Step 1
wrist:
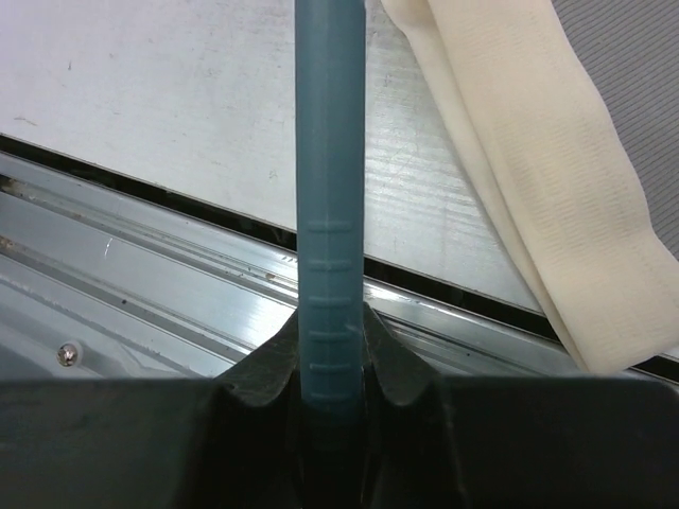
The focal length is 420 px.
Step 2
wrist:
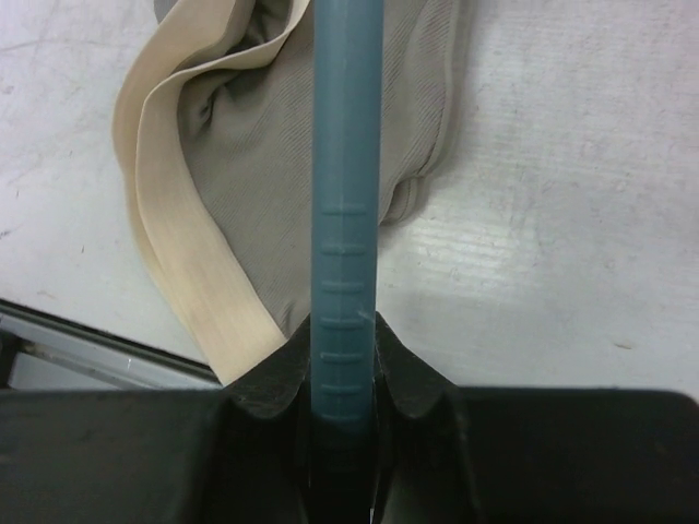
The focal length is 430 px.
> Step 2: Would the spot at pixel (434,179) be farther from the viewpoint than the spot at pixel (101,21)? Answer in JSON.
{"estimate": false}
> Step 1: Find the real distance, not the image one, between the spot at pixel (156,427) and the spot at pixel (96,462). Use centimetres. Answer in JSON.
{"estimate_cm": 0.5}
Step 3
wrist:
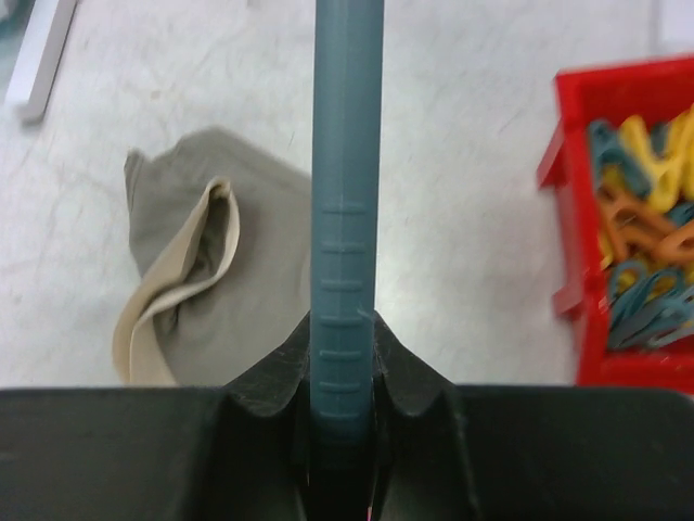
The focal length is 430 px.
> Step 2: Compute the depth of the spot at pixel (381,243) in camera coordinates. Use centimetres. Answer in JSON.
{"estimate_cm": 20.7}
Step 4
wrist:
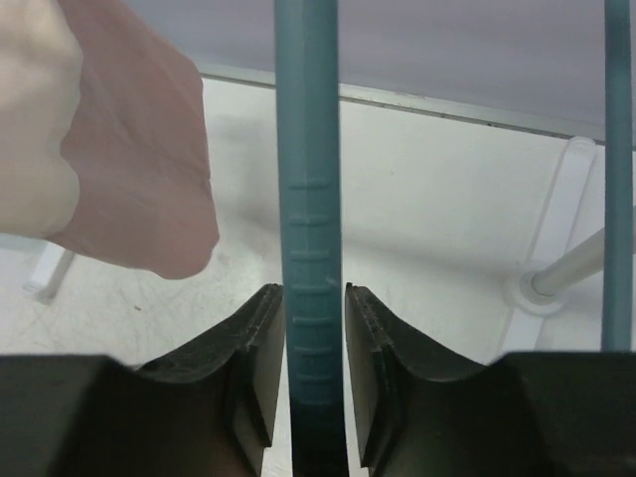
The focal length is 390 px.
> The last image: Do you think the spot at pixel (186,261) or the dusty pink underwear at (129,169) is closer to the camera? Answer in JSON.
{"estimate": "dusty pink underwear at (129,169)"}
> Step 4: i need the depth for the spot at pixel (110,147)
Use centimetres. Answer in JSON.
{"estimate_cm": 30.5}
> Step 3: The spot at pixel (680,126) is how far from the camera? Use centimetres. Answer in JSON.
{"estimate_cm": 24.6}
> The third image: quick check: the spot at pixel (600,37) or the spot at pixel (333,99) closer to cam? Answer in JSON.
{"estimate": "spot at pixel (333,99)"}
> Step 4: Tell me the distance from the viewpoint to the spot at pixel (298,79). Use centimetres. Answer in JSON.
{"estimate_cm": 9.3}
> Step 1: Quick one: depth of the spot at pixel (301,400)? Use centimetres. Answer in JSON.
{"estimate_cm": 7.6}
